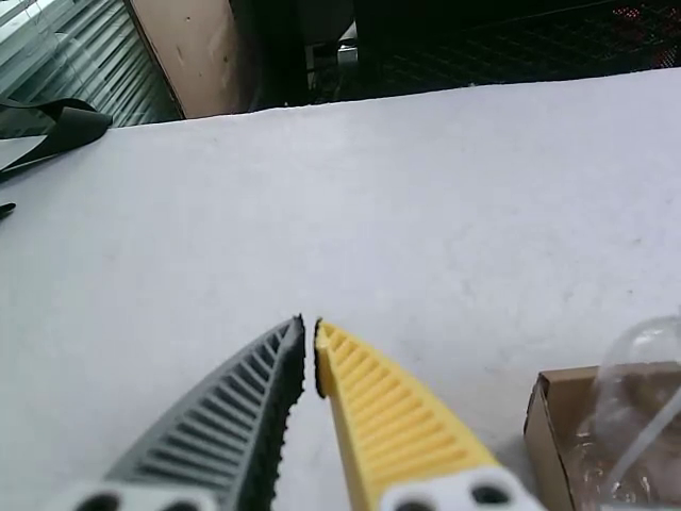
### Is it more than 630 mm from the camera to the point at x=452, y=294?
No.

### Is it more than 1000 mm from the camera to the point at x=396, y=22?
No.

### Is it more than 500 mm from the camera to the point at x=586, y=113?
No.

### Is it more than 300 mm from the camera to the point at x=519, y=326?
No.

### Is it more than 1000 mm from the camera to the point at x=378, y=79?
No.

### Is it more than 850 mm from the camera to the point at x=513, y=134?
No.

